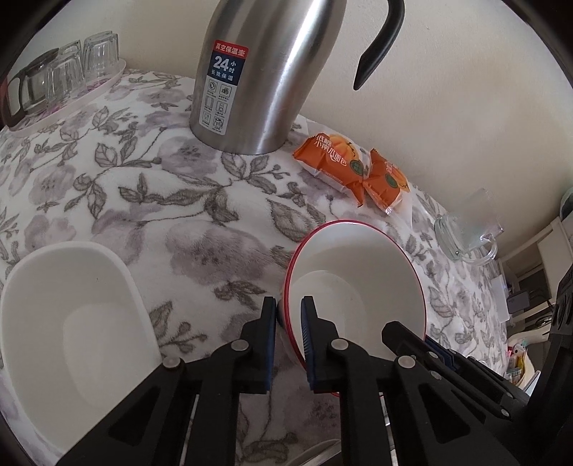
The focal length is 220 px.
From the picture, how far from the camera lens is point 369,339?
0.164 meters

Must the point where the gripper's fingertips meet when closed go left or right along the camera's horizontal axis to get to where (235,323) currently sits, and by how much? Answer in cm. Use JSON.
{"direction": "left", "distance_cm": 3.5}

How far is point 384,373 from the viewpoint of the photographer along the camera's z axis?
0.217 ft

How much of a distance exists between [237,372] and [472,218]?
0.357 metres

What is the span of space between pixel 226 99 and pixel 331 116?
0.229 meters

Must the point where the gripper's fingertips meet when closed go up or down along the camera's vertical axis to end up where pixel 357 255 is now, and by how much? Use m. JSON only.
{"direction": "up", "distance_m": 0.028}

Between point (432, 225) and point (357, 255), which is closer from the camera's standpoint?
point (357, 255)

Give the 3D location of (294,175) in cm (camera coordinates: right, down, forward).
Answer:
(1.0, -7.8, 23.3)

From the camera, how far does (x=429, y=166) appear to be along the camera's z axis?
0.346 metres

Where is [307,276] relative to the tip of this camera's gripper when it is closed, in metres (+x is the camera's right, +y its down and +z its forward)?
(0.018, -0.010, 0.048)

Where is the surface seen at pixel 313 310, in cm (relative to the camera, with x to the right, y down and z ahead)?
(1.3, 3.1, 10.4)

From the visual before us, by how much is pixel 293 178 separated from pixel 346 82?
20.8 centimetres

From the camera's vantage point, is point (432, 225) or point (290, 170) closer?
point (290, 170)

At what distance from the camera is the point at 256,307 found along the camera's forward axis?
156 mm

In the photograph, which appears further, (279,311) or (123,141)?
(123,141)

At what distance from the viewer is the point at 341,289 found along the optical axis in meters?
0.184

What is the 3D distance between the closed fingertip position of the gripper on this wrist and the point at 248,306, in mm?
37

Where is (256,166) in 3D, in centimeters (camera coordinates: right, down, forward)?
(-3.0, -8.4, 21.9)

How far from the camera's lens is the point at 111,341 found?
4.11 inches

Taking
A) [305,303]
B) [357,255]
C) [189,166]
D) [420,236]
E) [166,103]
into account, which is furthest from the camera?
[420,236]

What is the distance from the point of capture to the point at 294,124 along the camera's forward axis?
0.285 meters

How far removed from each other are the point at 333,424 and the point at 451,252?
311mm

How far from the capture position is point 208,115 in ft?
0.597

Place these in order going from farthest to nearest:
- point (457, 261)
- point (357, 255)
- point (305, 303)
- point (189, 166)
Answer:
1. point (457, 261)
2. point (189, 166)
3. point (357, 255)
4. point (305, 303)

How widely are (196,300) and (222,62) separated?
0.194 meters

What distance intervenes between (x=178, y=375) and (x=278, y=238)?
139 mm

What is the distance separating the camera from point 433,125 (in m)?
0.279
